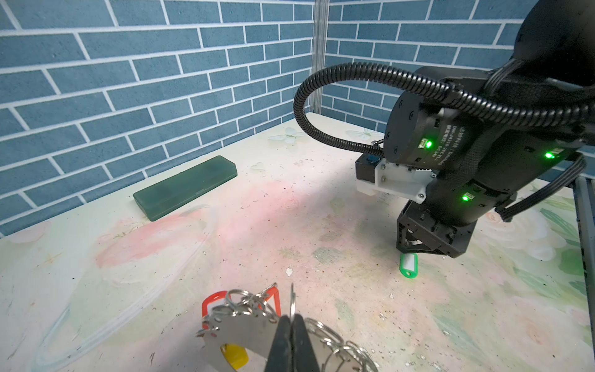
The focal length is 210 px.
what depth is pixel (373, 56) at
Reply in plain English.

Close to 635 millimeters.

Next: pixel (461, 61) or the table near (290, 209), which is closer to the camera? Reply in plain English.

Pretty sure it's the table near (290, 209).

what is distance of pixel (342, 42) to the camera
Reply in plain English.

Estimated at 679 millimeters.

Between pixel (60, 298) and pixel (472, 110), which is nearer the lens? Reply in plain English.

It's pixel (472, 110).

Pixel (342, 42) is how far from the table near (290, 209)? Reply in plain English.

Looks like 599 millimeters.

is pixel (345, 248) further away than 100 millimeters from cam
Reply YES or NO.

YES

